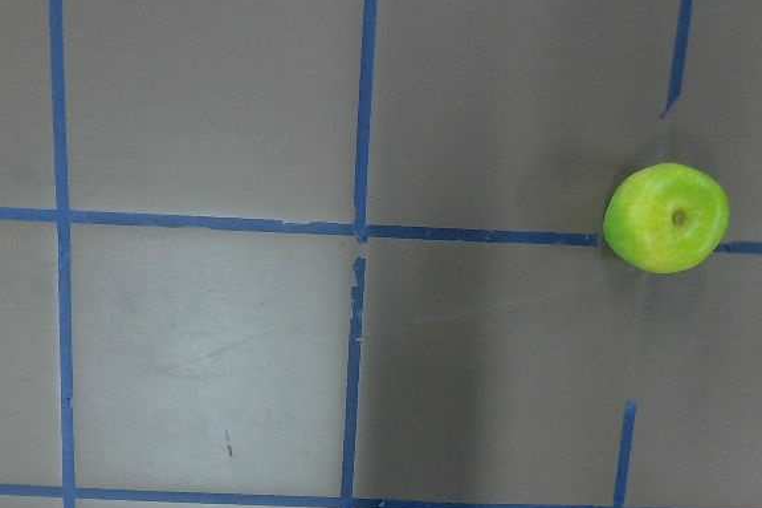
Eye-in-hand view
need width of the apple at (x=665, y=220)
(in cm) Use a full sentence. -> A grasp on the apple at (x=665, y=220) requires a jaw opening of about 7.9 centimetres.
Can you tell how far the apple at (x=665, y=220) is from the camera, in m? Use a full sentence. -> Relative to the camera, the apple at (x=665, y=220) sits at a depth of 0.436 metres.
